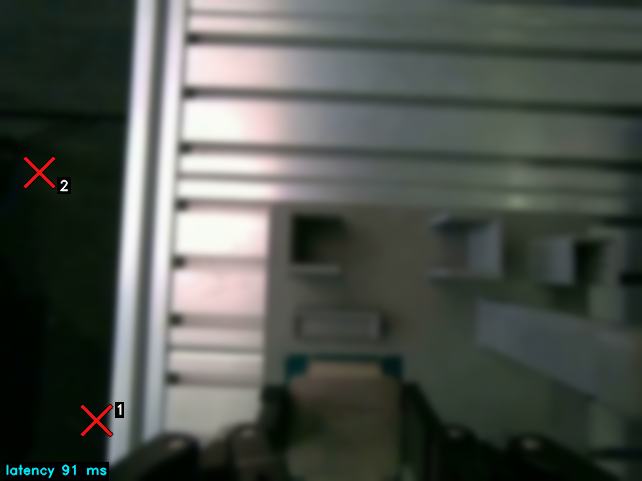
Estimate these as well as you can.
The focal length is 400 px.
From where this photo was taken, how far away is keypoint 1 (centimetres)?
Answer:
Around 111 cm.
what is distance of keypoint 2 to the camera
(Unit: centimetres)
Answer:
Around 114 cm.
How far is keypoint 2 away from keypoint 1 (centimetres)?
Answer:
Around 73 cm.
